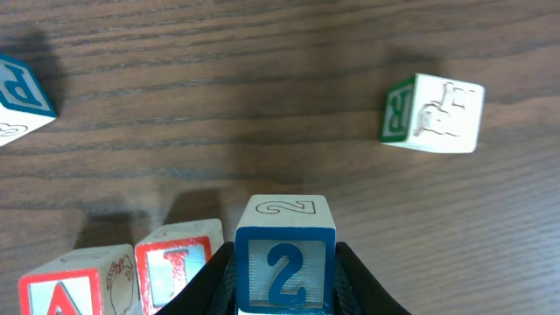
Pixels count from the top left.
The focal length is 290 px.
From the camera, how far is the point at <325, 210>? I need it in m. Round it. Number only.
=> 0.10
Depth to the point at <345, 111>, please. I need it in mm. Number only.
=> 147
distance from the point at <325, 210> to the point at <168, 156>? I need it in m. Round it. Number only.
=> 0.09
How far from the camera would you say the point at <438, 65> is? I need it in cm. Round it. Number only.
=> 15
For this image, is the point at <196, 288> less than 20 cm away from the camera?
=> yep
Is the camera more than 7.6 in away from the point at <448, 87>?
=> nope
